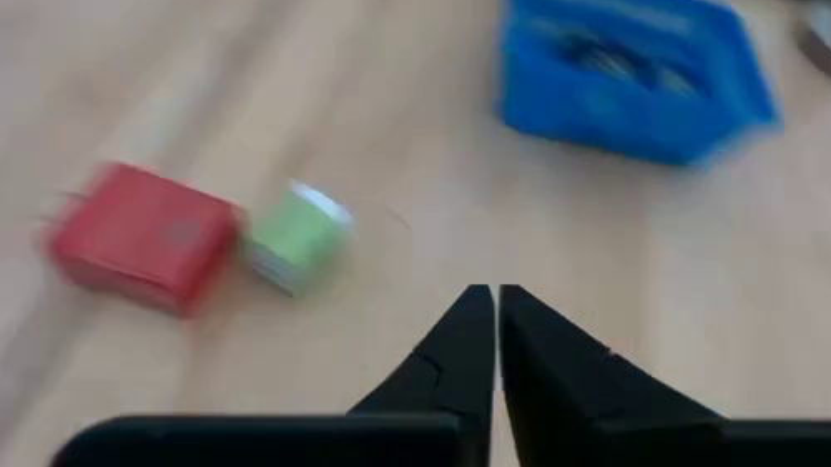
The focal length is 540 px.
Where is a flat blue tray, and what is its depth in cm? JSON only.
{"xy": [639, 54], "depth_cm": 35.8}
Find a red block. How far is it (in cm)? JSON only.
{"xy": [142, 238], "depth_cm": 20.2}
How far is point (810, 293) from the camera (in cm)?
29.5
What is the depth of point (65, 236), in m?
0.196
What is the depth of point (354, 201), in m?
0.265
